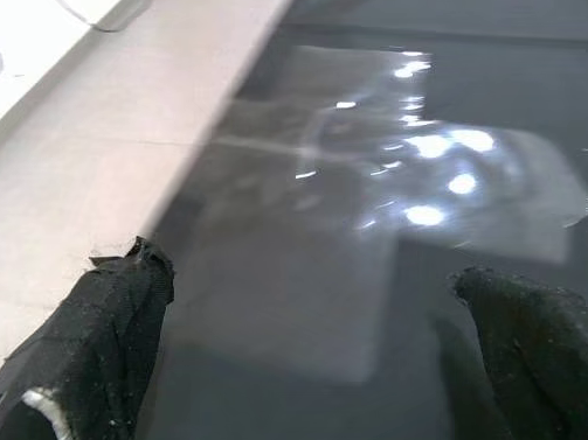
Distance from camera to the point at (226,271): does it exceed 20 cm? No.
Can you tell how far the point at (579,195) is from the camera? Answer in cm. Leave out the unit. 17.7
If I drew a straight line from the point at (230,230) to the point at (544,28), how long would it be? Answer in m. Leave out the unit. 0.217
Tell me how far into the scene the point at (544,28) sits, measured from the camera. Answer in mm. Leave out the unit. 264
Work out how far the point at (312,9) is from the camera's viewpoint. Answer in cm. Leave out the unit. 29.7
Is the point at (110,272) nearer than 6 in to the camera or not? Yes.
